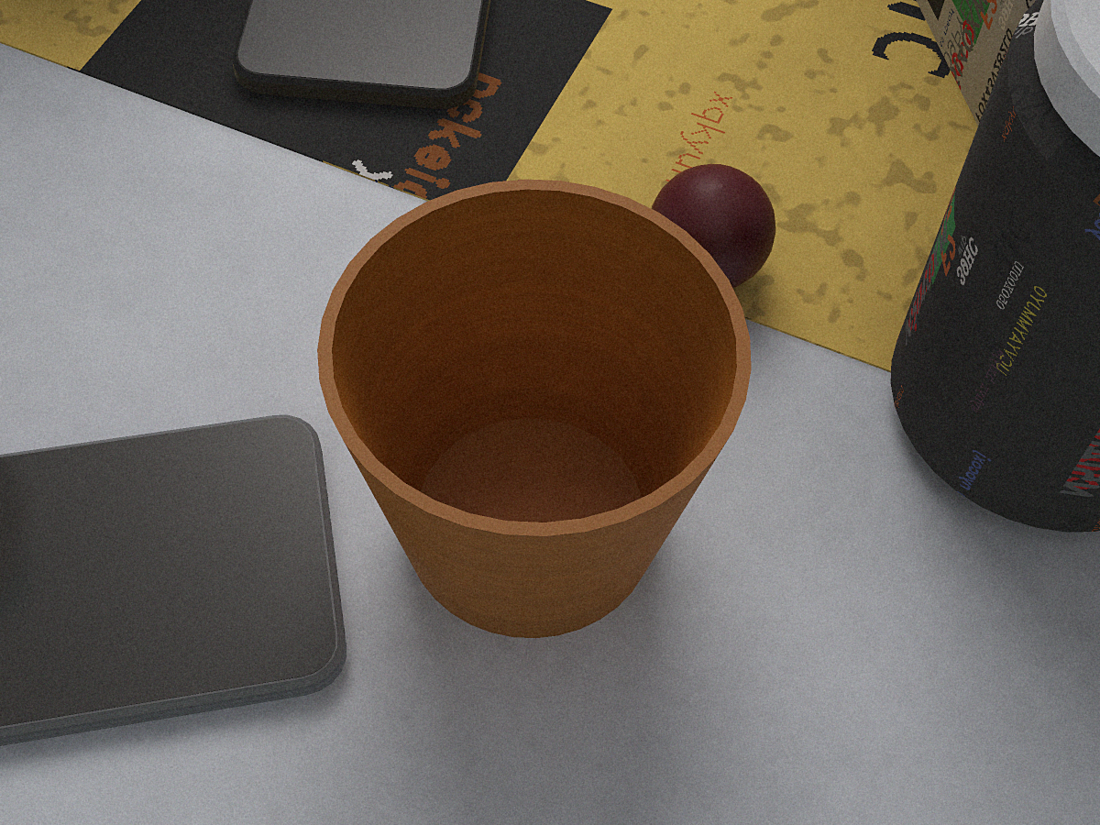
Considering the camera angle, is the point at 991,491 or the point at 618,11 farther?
the point at 618,11

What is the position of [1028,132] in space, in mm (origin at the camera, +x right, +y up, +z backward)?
(95, 55, -297)

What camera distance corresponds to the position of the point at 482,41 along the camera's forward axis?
0.463 metres

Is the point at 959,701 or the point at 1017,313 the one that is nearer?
the point at 1017,313

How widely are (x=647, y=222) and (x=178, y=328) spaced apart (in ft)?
0.480

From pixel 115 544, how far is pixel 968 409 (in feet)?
0.681

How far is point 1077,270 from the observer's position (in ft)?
0.991

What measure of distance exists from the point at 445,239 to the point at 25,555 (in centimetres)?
12.9

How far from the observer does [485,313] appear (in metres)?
0.361

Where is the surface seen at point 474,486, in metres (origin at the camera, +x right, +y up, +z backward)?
(-0.019, -0.019, -0.381)

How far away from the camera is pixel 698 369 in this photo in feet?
1.108

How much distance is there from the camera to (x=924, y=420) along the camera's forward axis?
1.235 ft

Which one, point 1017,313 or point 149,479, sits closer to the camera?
point 1017,313

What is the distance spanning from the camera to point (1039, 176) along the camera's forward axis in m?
0.297

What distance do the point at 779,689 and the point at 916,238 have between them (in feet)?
0.481

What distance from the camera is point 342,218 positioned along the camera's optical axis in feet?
1.416

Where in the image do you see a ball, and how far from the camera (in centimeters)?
(722, 216), 39.2 centimeters

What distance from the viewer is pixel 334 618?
1.168 ft
